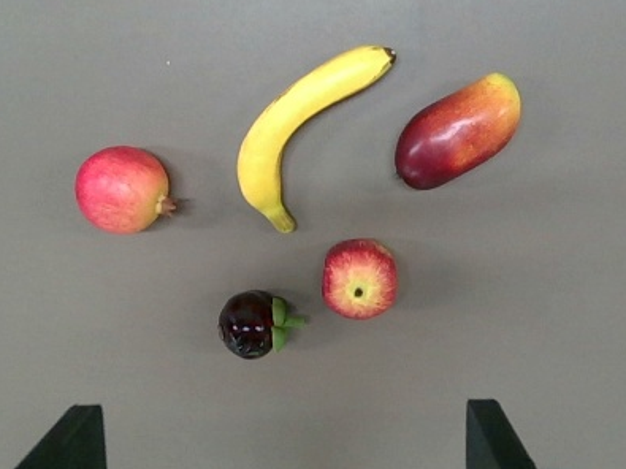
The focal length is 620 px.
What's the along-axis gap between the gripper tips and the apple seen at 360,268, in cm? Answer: 36.4 cm
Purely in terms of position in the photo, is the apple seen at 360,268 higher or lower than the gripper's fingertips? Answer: Higher
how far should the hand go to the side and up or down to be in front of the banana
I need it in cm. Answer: Right: 3.0 cm and up: 12.7 cm
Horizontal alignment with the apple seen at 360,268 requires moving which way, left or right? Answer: Right
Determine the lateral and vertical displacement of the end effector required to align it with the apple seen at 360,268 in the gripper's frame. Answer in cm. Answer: Right: 3.7 cm and down: 4.2 cm
